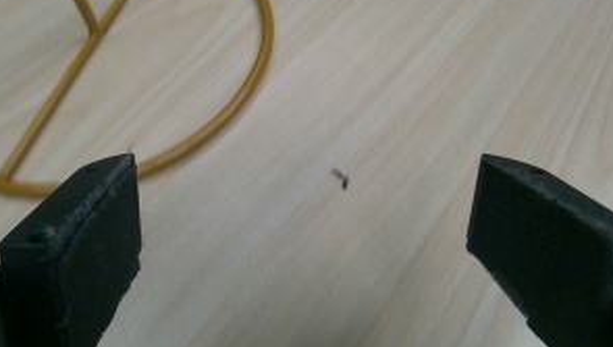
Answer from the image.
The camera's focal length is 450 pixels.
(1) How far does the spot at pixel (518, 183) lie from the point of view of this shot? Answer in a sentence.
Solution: Measured from the camera, the spot at pixel (518, 183) is 8.6 cm away.
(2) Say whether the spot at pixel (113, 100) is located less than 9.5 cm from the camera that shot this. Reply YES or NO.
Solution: NO
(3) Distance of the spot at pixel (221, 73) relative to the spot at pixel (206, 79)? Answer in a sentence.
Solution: Going straight from the spot at pixel (206, 79) to the spot at pixel (221, 73) covers 0.7 cm.
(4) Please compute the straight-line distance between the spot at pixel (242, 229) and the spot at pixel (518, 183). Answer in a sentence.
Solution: Between the spot at pixel (242, 229) and the spot at pixel (518, 183), the distance is 8.8 cm.
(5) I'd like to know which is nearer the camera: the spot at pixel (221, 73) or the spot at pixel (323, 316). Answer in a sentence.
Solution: Weighing the spot at pixel (221, 73) against the spot at pixel (323, 316) for camera distance, the nearer is the spot at pixel (323, 316).
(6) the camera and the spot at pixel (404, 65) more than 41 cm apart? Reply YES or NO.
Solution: NO
